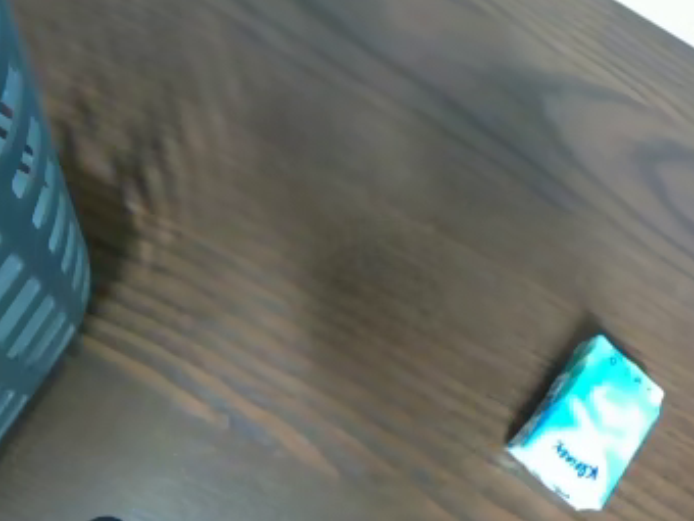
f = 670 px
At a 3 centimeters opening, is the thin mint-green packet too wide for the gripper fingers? Yep.
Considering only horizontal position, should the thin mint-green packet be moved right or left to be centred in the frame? left
